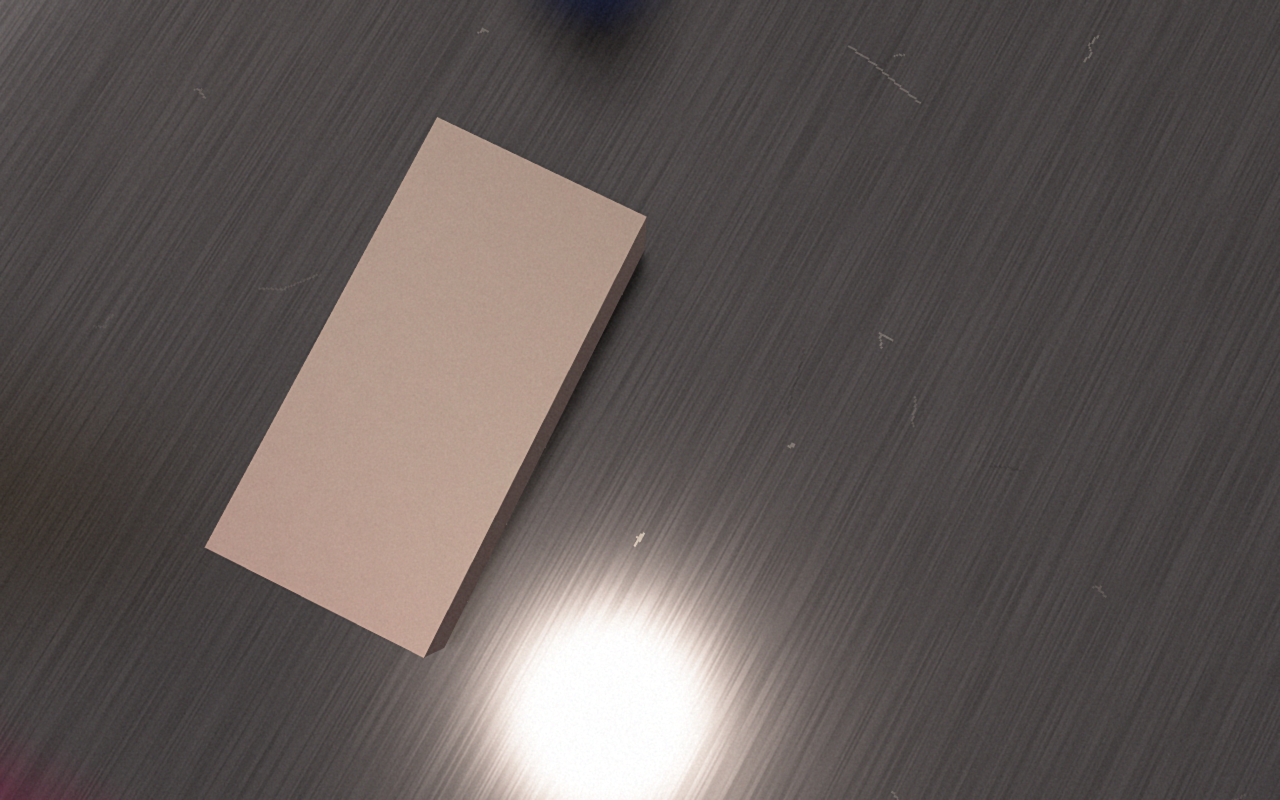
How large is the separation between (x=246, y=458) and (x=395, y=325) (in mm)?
53

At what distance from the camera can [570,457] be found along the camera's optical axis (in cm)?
25.8

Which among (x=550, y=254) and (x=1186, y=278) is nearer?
(x=550, y=254)

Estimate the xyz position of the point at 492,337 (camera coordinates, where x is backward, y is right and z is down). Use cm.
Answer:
(-23.6, -3.1, -1.3)

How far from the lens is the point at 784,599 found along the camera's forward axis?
0.254 m

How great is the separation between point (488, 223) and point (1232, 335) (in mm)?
174

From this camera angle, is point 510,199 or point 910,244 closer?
point 510,199

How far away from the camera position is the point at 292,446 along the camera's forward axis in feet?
0.761

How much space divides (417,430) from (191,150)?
0.096 m

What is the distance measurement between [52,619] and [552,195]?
147 millimetres

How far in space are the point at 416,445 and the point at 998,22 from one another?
17.3cm

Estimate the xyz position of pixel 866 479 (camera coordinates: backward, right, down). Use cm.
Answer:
(-25.8, 5.2, 1.8)

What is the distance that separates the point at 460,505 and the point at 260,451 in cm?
4.3

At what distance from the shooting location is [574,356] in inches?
9.26

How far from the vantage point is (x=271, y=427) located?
9.16 inches

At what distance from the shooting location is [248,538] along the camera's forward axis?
0.753 feet

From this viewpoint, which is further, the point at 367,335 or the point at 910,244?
the point at 910,244

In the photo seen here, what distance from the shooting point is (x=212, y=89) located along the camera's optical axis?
0.269 m

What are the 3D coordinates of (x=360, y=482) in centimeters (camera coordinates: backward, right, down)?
(-23.1, -5.7, 1.7)

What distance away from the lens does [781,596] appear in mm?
254

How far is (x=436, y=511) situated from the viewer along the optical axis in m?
0.231
